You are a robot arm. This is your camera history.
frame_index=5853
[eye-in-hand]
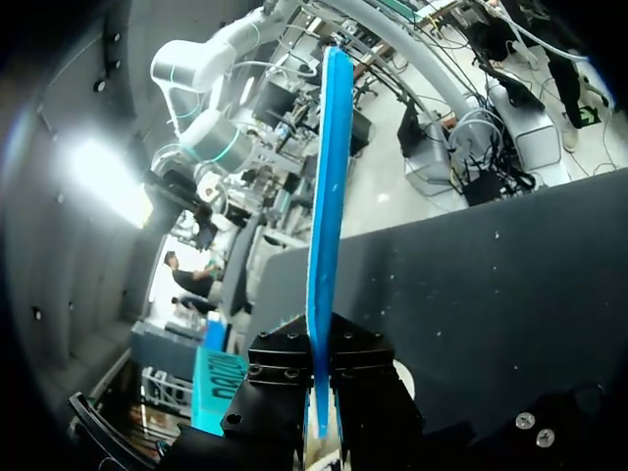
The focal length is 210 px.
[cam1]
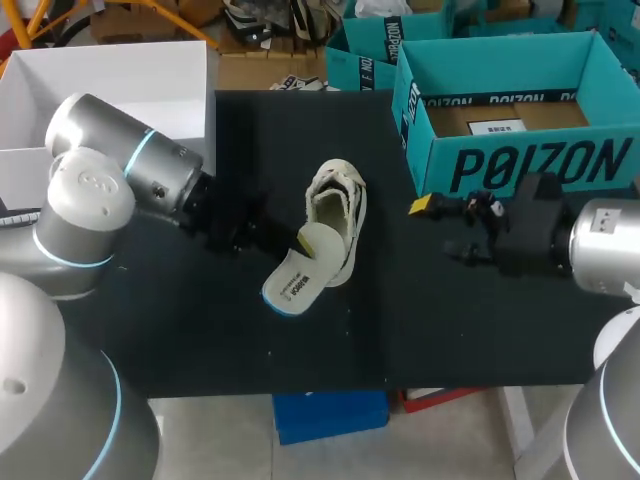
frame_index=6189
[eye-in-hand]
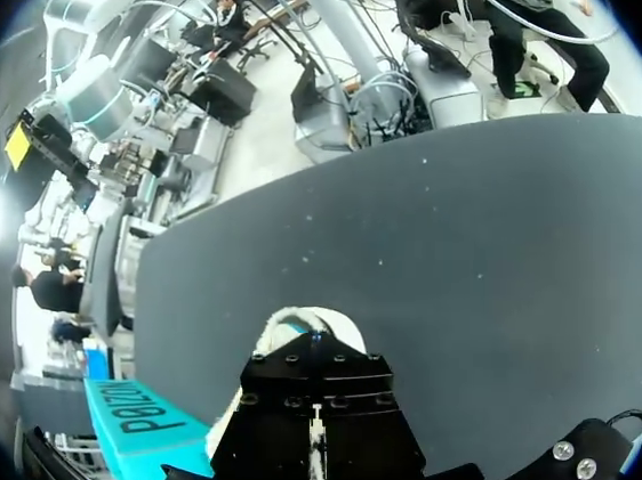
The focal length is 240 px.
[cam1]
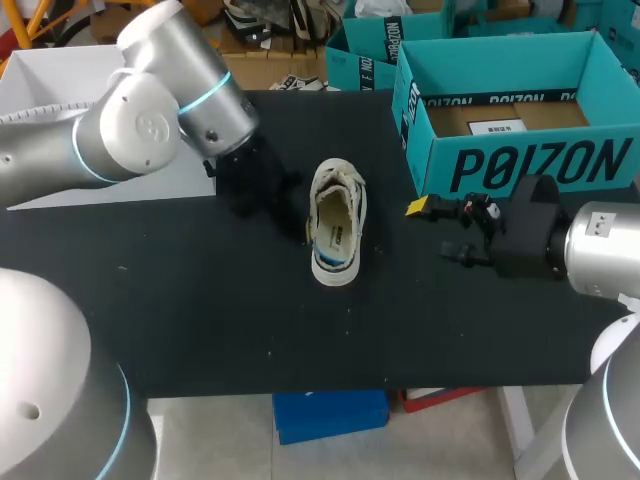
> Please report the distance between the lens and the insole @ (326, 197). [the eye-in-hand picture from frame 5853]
approximately 0.068 meters
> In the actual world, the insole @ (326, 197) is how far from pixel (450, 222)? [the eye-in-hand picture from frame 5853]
approximately 0.176 meters
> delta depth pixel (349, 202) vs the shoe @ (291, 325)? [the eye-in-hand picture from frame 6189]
approximately 0.067 meters
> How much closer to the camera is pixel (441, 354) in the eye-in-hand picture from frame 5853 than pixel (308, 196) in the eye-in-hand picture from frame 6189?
0.116 meters
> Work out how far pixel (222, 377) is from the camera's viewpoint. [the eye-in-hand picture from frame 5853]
approximately 0.360 meters
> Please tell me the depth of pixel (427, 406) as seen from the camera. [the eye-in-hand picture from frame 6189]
approximately 0.141 meters
